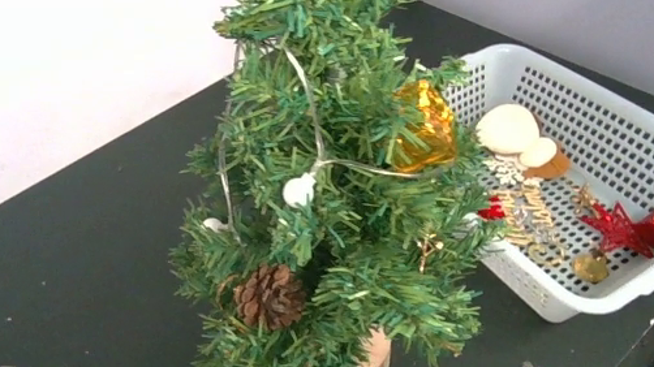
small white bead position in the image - x=298, y=189
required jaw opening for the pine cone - 4 centimeters
